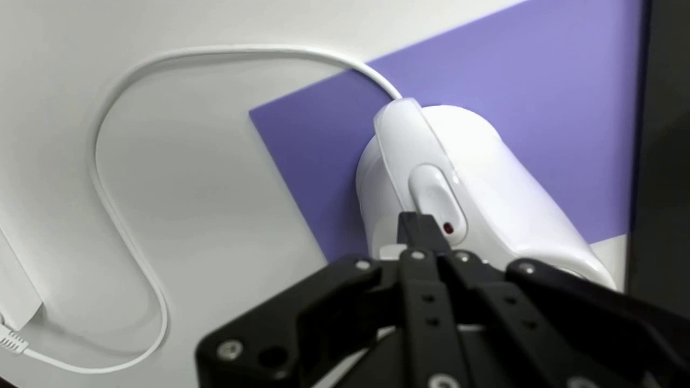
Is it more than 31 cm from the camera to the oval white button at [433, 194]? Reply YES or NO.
NO
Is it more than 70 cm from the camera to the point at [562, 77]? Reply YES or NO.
NO
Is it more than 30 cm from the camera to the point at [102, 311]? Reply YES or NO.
YES
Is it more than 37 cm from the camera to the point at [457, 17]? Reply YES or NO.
NO
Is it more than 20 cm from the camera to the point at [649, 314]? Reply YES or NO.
NO
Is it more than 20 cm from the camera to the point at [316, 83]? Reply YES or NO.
YES
